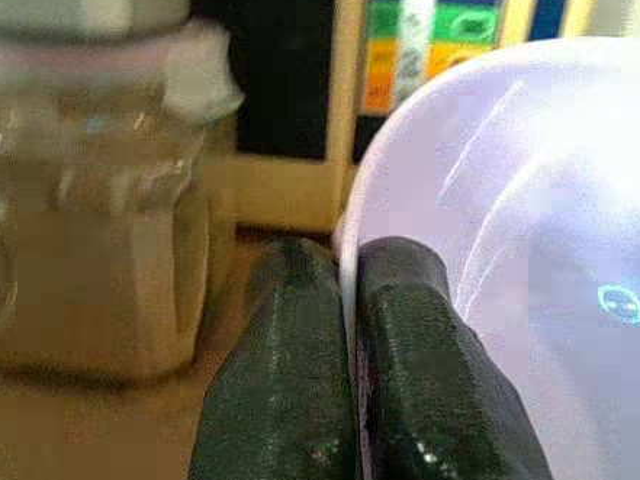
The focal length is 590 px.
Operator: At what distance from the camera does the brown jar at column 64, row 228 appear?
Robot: 8.7 inches.
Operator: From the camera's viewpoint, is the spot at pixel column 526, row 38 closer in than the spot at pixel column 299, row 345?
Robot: Nope.
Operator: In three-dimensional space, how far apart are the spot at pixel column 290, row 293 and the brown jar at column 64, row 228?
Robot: 6.8 inches.
